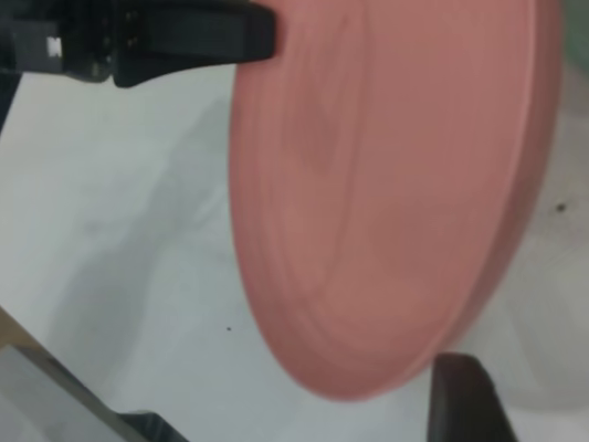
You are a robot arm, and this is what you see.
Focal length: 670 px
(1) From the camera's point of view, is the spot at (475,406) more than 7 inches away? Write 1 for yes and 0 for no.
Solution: 0
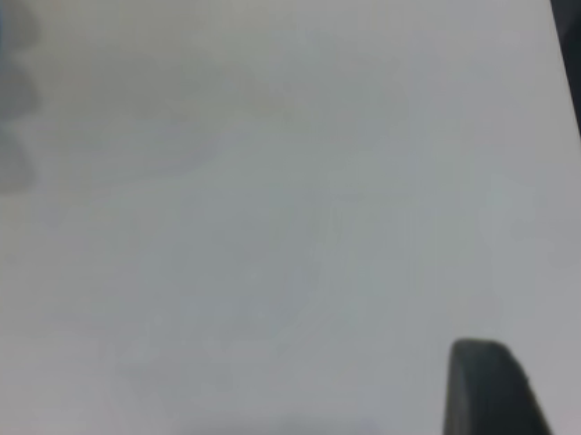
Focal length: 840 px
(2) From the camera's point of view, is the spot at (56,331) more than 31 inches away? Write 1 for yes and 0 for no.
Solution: 0
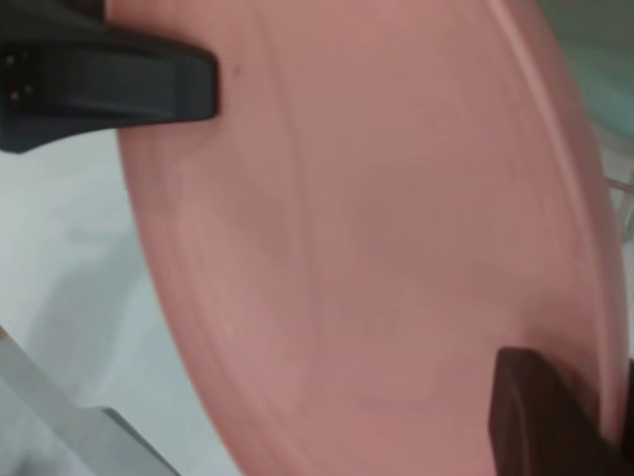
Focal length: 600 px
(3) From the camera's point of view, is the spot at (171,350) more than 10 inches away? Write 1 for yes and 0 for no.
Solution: 1
